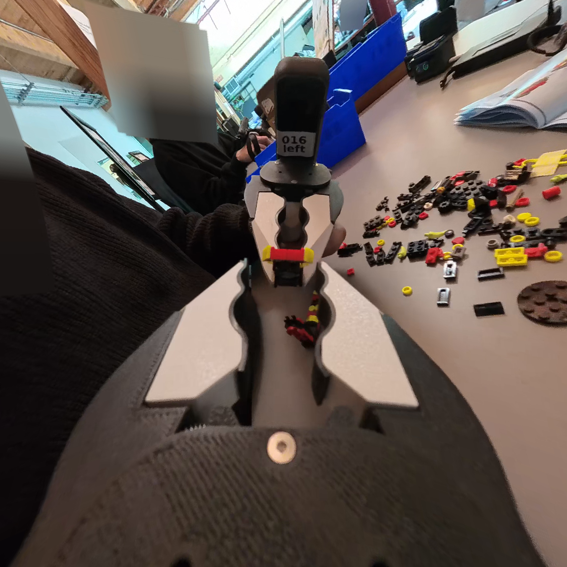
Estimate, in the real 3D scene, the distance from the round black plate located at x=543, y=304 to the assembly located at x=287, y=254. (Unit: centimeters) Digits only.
16.5

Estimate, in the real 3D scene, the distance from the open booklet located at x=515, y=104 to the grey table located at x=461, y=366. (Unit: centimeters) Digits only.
29.5

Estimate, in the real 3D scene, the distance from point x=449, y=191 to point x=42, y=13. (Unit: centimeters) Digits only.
228.5

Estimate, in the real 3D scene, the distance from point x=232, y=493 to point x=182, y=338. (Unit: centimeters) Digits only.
4.9

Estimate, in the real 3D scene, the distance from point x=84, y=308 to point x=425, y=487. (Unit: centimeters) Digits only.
26.4

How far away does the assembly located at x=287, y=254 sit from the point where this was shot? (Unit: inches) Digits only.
5.5

